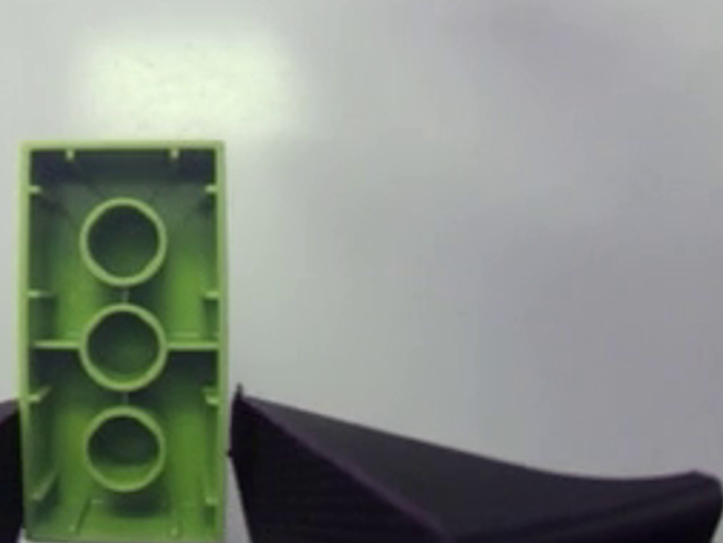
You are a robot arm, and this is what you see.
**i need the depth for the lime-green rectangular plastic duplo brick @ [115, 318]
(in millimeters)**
92 millimeters

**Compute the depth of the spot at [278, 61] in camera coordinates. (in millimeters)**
190 millimeters

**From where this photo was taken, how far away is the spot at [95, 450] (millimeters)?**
90 millimeters

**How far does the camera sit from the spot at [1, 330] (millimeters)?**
155 millimeters

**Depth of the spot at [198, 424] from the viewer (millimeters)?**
96 millimeters

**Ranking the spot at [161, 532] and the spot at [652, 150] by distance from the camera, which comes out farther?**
The spot at [652, 150]

